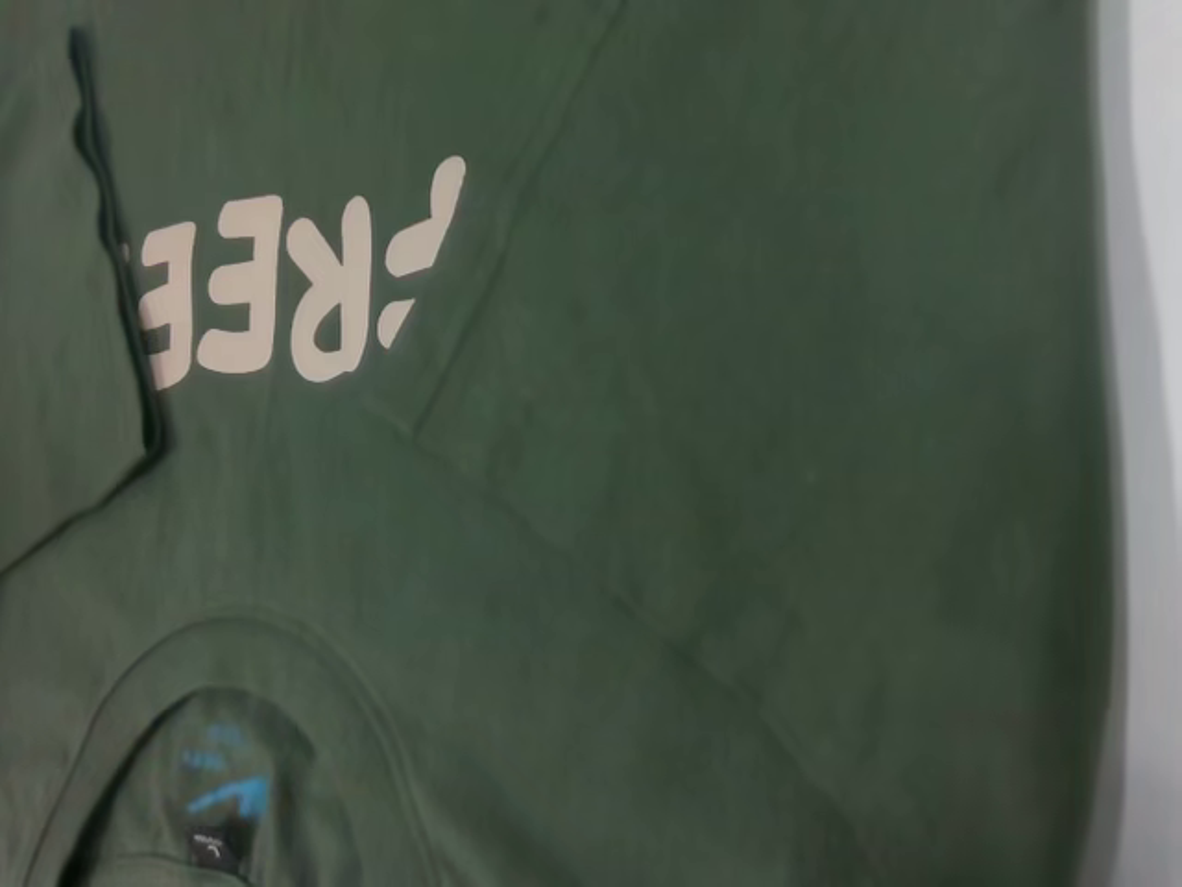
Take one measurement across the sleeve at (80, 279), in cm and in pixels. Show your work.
Real size ≈ 17.9 cm
Edge pixels: (80, 39), (80, 514)
Size in pixels = 514 - 39 = 475 px
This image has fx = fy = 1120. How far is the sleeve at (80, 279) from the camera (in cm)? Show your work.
Depth = focal length · real size / size in pixels = 1120 · 17.9 / 475 = 42.2 cm
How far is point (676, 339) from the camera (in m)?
0.241
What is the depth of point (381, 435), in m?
0.295
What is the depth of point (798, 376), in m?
0.219
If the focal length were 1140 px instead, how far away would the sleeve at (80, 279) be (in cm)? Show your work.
Depth = focal length · real size / size in pixels = 1140 · 17.9 / 475 = 43.0 cm
